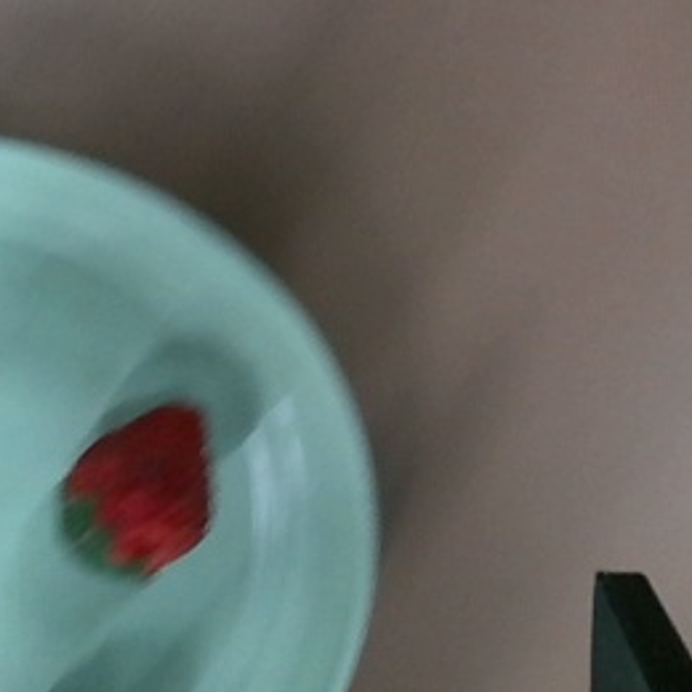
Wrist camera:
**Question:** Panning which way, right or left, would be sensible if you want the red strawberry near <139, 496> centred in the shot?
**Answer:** left

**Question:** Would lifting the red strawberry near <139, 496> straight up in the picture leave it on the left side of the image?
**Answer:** yes

